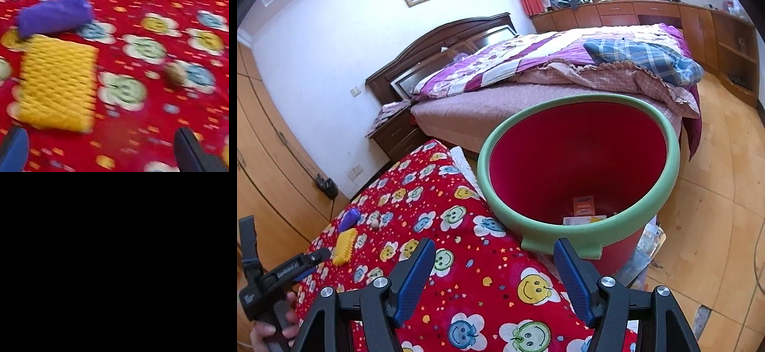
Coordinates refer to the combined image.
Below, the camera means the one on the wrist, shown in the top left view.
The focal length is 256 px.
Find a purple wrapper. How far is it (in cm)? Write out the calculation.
Position in the image: (54, 16)
Endpoints: (15, 23), (92, 9)
Span in the image = √((92 - 15)² + (23 - 9)²) = 78 px
Actual span ≈ 7.5 cm
Distance = focal length × actual span / span in the image = 256 × 7.5 / 78 = 24.6 cm
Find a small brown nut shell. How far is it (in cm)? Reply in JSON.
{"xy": [174, 74], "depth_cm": 21.9}
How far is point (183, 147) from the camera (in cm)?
10.0
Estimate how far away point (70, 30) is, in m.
0.250
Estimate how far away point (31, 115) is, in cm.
17.5
